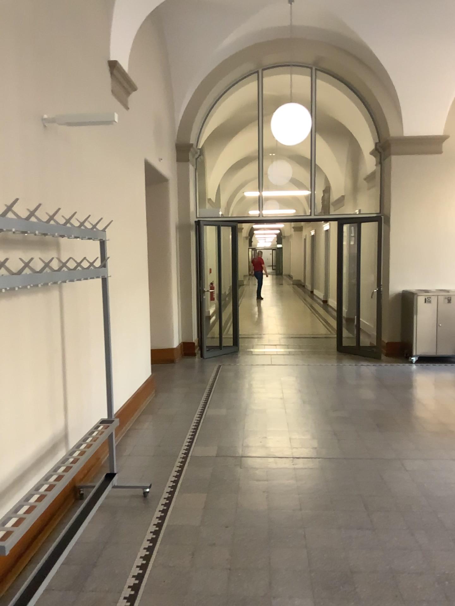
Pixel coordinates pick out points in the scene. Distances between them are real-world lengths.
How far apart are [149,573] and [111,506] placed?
0.71 m

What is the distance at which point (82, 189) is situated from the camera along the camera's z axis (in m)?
3.60

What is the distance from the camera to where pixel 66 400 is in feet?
10.6

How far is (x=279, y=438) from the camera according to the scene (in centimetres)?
426

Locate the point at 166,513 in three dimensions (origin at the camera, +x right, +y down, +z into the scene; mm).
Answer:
(-369, 1325, 3051)

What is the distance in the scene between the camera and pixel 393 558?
8.43 ft

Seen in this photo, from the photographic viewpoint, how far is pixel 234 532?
112 inches

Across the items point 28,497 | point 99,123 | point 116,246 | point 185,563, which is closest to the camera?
point 28,497

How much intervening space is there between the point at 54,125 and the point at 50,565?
2.40m

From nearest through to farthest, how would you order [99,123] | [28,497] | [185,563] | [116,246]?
1. [28,497]
2. [185,563]
3. [99,123]
4. [116,246]

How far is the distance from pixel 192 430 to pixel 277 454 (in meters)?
0.89

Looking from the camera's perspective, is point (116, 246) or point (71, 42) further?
point (116, 246)

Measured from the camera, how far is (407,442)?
4.07 metres

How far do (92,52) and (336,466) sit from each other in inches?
141

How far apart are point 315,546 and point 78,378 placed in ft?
6.10

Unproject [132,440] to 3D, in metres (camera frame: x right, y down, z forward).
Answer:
(-0.79, 1.22, 4.24)

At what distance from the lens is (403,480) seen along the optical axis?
3.42 metres

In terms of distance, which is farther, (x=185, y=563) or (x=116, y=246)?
(x=116, y=246)

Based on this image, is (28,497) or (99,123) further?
(99,123)

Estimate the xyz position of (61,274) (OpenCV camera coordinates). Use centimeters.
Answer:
(-83, -11, 251)

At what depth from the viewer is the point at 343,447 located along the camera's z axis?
4.02 metres

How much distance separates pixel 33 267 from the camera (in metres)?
2.54

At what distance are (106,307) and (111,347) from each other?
24.3 inches
